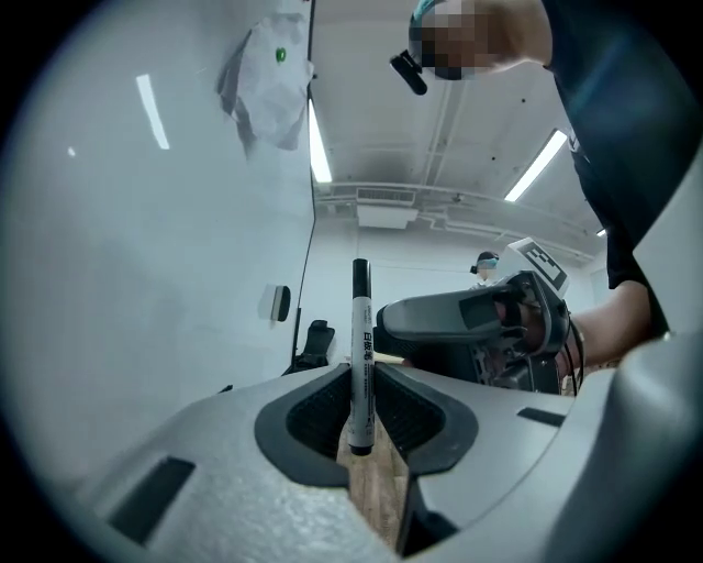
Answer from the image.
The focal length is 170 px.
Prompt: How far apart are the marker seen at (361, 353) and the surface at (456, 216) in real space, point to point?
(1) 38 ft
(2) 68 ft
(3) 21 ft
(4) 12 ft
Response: (4) 12 ft

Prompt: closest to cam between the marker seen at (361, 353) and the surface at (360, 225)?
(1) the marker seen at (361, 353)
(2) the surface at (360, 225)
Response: (1) the marker seen at (361, 353)

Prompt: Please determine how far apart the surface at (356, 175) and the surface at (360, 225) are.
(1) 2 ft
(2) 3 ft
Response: (2) 3 ft

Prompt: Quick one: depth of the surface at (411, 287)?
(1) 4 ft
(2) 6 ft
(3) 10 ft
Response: (3) 10 ft

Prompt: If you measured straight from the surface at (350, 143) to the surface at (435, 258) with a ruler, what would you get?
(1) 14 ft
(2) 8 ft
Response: (2) 8 ft

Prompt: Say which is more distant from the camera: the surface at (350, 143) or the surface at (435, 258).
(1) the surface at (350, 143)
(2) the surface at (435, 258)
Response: (2) the surface at (435, 258)

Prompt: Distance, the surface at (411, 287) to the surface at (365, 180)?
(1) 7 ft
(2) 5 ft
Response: (1) 7 ft

